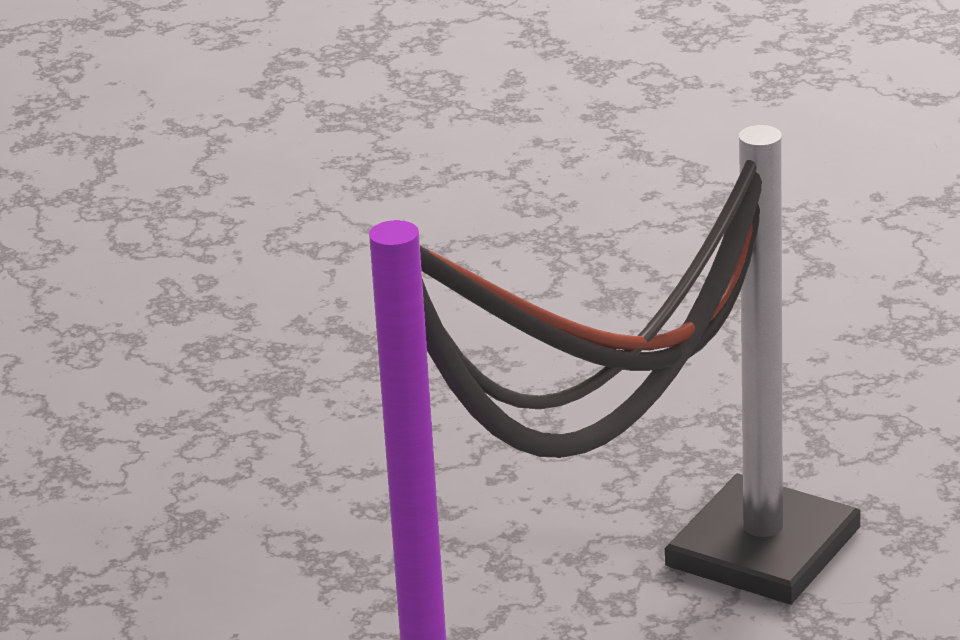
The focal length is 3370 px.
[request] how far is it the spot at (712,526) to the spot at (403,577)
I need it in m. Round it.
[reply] ~0.4 meters.
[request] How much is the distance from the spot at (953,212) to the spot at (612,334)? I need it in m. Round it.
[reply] ~0.6 meters.
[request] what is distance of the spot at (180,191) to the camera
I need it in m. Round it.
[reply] ~2.1 meters.
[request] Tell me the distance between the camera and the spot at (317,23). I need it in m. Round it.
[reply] ~2.3 meters.
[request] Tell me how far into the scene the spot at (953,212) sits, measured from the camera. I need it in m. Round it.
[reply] ~2.1 meters.
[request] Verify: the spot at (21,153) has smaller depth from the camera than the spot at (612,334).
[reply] No.
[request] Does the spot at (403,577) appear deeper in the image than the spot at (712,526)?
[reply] No.
